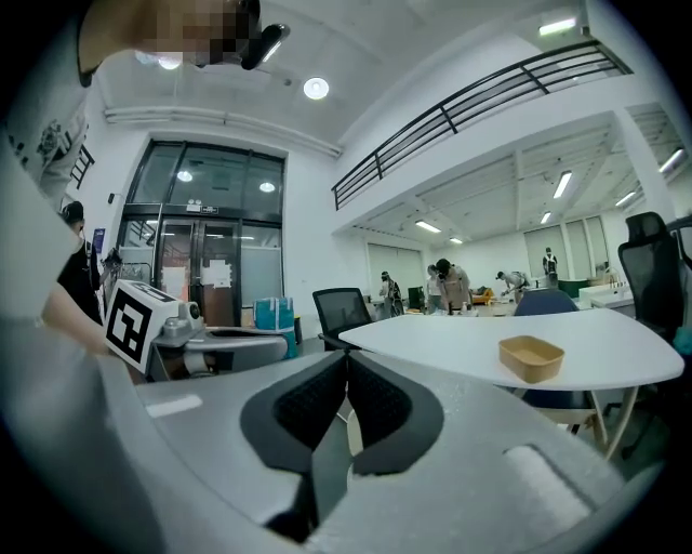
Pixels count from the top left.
Does the photo show a white table?
yes
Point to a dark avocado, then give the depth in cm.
I can't answer that: there isn't a dark avocado in the photo.
